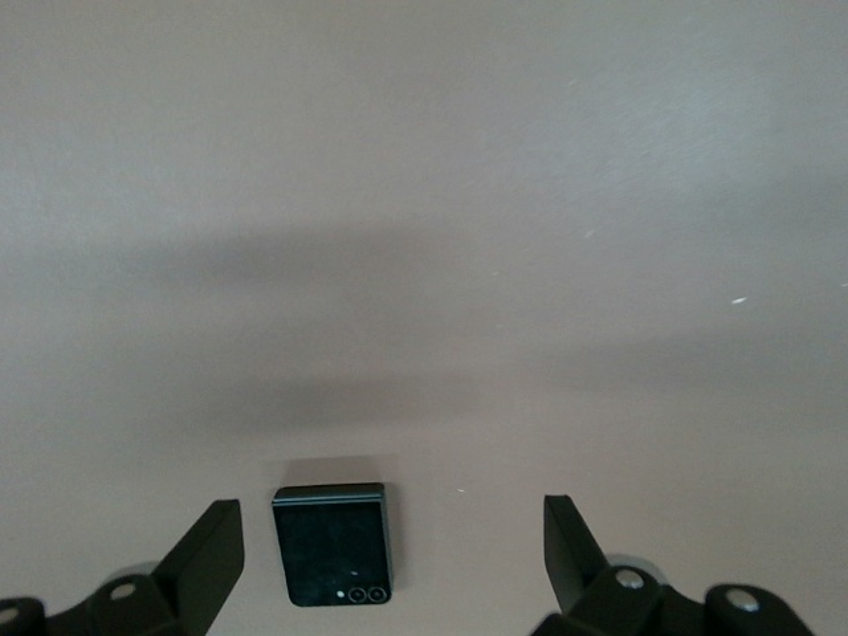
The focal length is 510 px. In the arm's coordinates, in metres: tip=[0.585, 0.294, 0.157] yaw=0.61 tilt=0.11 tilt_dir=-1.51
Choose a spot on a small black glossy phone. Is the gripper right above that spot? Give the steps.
Small black glossy phone: at (331, 526)
Going straight down, the gripper lands at: (422, 363)
Error right in the image: about -0.058 m
Error up in the image: about -0.102 m
Image right, in the arm's axes = (cos(yaw), sin(yaw)) = (cos(0.61), sin(0.61)) = (0.820, 0.573)
Image up, in the arm's axes = (-sin(yaw), cos(yaw)) = (-0.573, 0.820)
Move = error right * image right + error up * image up = -0.058 * (0.820, 0.573) + (-0.102) * (-0.573, 0.820) = (0.011, -0.117) m
New position = tip + move = (0.585, 0.294) + (0.011, -0.117) = (0.596, 0.177) m
Distance to move = sqrt(0.011^2 + (-0.117)^2) = 0.118 m
Lined up (within 0.02 m)? 0.118 >= 0.02, so no
